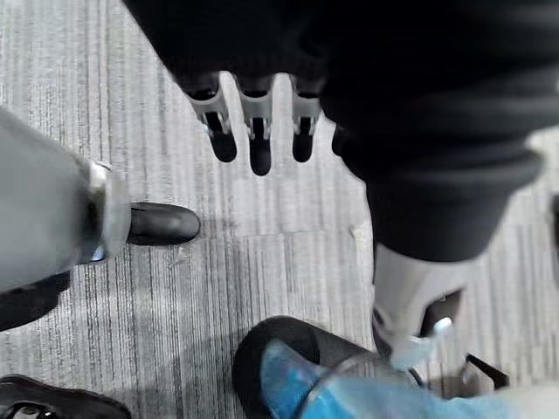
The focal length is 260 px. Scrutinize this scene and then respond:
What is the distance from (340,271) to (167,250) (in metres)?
0.351

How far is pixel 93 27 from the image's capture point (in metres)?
0.431

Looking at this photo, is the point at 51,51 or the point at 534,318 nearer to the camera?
the point at 51,51

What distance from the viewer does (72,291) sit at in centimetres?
39.9

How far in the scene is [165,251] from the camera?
448mm

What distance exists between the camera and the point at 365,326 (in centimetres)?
60.0

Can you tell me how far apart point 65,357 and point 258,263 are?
12.62 inches

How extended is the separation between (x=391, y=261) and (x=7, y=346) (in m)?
0.538

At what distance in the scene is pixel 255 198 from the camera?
20.25 inches

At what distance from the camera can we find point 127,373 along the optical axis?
0.420m

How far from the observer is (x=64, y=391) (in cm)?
38.3

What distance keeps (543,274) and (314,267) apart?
104.6 centimetres

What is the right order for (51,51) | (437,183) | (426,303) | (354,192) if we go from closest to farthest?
(437,183) < (426,303) < (51,51) < (354,192)

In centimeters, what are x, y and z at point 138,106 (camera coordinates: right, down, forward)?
(-25.1, -18.5, 44.5)

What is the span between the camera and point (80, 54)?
1.377ft

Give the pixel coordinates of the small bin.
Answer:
(274, 344)

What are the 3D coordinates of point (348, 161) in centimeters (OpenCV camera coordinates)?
(1.5, -1.4, 6.8)

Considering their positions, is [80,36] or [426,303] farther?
[80,36]
